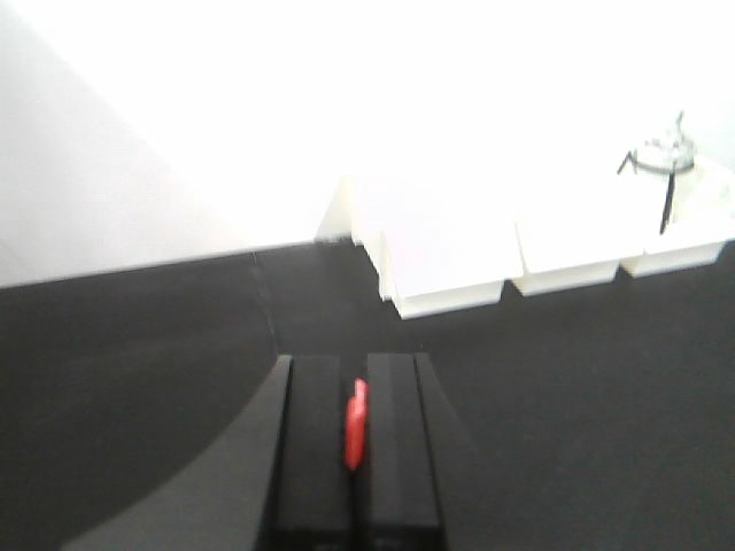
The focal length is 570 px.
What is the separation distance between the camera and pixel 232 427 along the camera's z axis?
0.091 m

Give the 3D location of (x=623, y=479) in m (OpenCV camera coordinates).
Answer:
(0.228, 0.196, 0.488)

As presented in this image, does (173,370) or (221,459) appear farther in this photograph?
(173,370)

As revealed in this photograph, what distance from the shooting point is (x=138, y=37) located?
2.074 ft

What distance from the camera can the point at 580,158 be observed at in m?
0.783

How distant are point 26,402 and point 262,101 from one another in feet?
1.378

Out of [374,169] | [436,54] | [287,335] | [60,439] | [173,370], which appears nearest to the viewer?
[60,439]

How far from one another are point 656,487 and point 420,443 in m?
0.491

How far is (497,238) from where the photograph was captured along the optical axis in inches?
26.39

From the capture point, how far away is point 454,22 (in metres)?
0.717

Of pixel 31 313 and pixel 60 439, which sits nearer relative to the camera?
pixel 60 439

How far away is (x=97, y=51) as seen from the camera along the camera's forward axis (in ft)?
2.064

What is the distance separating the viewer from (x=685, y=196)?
0.789m

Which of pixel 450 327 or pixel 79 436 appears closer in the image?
pixel 79 436

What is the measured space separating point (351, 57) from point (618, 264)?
44.1 centimetres

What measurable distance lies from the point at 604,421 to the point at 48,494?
499 mm

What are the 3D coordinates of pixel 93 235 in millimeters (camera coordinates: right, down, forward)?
(-338, -18, 734)

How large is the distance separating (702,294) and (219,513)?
0.776 m

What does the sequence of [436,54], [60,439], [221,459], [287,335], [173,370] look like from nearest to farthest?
[221,459]
[60,439]
[173,370]
[287,335]
[436,54]

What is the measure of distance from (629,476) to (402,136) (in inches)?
19.15

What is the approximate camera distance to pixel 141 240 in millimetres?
754

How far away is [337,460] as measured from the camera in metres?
0.090

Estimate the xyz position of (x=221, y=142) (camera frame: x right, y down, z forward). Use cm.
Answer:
(-17.0, -13.5, 71.7)
